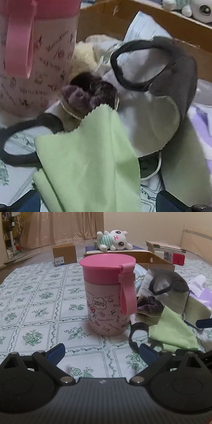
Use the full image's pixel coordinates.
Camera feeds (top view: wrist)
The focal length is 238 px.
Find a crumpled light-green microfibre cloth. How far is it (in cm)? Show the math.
Location: (90, 172)
Endpoints: (44, 203), (137, 157)
Size in the image = √((137 - 44)² + (203 - 157)²) = 104 px
Actual size ≈ 7.8 cm
Depth = focal length × actual size / size in the image = 238 × 7.8 / 104 = 17.8 cm
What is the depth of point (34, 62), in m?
0.199
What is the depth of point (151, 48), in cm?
20.5
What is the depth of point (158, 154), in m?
0.188
